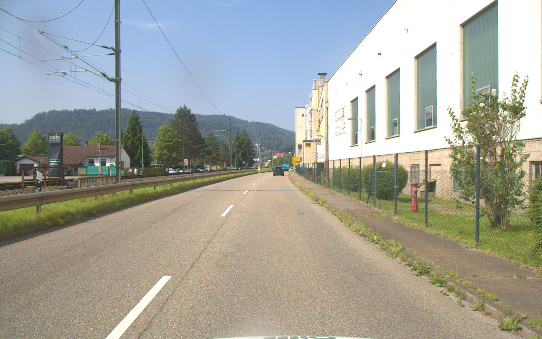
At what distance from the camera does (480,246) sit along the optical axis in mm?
8603

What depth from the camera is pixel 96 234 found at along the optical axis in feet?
33.6

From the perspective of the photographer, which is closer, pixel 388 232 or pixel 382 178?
pixel 388 232

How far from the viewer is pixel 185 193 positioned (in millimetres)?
25856

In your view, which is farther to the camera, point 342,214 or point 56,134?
point 56,134

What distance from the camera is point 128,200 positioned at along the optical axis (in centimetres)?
1738

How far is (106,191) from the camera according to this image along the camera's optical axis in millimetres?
16139

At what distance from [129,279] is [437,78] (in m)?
19.4

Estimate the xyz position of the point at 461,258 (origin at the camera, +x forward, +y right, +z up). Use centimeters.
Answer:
(733, 299, -141)

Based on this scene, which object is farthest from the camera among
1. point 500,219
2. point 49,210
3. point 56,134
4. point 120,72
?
point 56,134

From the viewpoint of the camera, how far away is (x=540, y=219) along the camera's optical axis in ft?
22.4

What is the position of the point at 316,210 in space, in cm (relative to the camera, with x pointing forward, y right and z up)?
(1674, 151, -151)

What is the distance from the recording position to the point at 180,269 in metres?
6.83

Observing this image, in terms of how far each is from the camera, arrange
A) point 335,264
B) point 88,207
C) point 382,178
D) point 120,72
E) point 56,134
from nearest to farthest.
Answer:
1. point 335,264
2. point 88,207
3. point 382,178
4. point 120,72
5. point 56,134

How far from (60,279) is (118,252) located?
80.0 inches

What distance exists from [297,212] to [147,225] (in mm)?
5788

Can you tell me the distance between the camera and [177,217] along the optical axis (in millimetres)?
14028

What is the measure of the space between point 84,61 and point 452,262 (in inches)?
945

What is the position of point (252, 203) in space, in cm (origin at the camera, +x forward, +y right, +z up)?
(1916, -97, -147)

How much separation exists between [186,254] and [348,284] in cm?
314

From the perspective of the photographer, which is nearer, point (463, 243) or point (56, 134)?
point (463, 243)

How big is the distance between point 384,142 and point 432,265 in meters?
25.0

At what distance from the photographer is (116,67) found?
2637 cm
